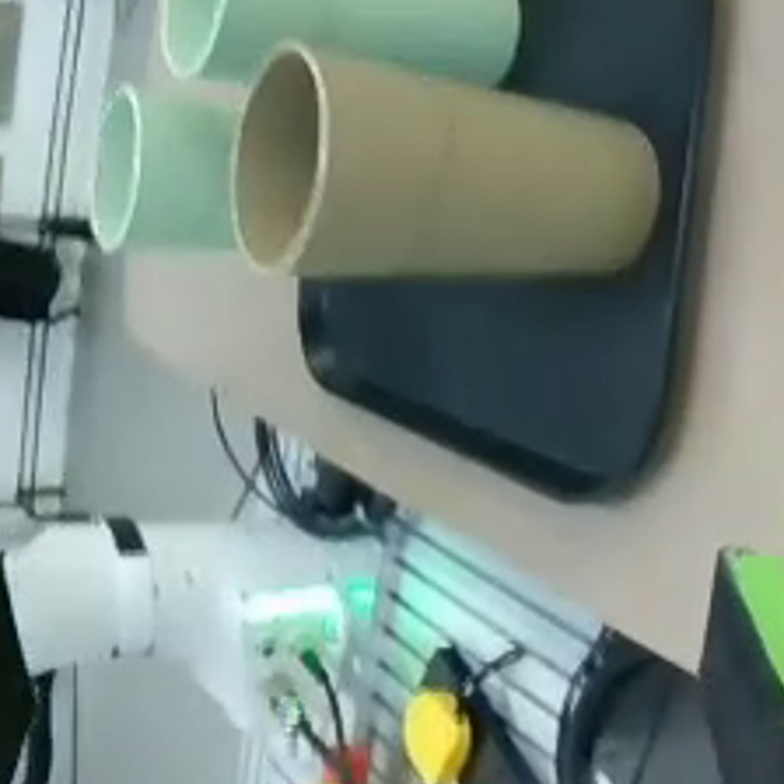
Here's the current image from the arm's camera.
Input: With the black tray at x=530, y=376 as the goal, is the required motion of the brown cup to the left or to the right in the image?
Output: right
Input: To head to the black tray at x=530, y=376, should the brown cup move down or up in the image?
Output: down
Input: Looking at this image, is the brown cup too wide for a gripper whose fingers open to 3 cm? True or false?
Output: true
